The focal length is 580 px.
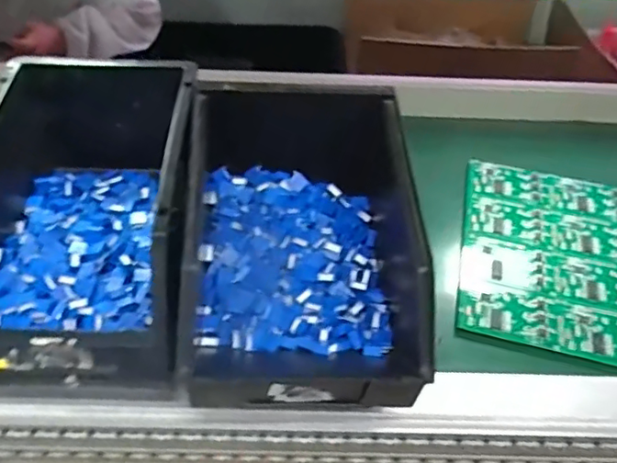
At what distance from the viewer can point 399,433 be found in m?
0.401

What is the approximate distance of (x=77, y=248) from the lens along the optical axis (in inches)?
17.56

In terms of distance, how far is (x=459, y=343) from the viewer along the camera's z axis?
44.7cm

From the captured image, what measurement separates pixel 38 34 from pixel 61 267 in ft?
3.355

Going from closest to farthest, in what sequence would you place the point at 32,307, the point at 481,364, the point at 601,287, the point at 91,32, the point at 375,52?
the point at 32,307 < the point at 481,364 < the point at 601,287 < the point at 91,32 < the point at 375,52

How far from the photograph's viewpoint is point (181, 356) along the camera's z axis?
0.335 m

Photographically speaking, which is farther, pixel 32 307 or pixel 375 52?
pixel 375 52

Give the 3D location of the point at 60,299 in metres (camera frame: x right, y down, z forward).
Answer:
(-0.175, 0.048, 0.400)

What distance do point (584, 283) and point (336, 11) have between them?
1732 mm

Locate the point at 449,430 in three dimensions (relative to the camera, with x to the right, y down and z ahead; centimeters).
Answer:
(9.6, 13.6, 40.2)

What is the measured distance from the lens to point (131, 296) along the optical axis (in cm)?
42.1

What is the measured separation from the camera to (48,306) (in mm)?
395

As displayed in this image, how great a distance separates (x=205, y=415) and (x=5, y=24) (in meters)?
1.370

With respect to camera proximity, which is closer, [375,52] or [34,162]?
[34,162]

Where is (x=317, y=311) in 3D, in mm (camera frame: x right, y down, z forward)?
(6, 58, 422)

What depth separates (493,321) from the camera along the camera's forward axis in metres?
0.456

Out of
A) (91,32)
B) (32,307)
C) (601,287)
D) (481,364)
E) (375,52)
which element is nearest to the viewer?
(32,307)

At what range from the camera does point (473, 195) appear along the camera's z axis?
55.3 cm

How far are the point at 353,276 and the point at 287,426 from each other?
12.3cm

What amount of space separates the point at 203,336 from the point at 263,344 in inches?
1.85

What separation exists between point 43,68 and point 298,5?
5.294 ft

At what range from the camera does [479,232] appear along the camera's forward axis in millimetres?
523

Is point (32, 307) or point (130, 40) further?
point (130, 40)
